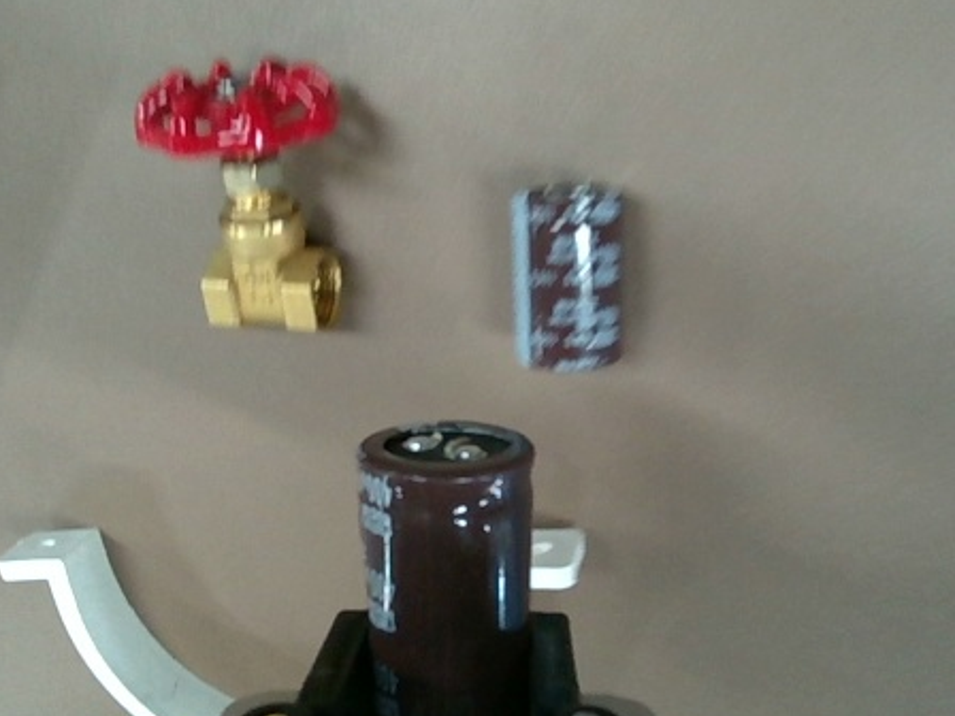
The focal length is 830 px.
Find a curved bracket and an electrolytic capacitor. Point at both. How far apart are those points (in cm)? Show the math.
Curved bracket: pixel (101, 623), depth ~ 29.1 cm
Electrolytic capacitor: pixel (446, 614), depth ~ 13.2 cm
Gap in the image plane ~ 14.2 cm
Depth gap = 29.1 - 13.2 = 15.9 cm
Straight-line distance = sqrt(gap in the image plane**2 + depth gap**2) = sqrt(14.2**2 + 15.9**2) = 21.3 cm
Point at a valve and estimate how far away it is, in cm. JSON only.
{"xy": [250, 197], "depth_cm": 22.5}
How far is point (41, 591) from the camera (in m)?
0.31
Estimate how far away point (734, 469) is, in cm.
25.1
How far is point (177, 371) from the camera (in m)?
0.27
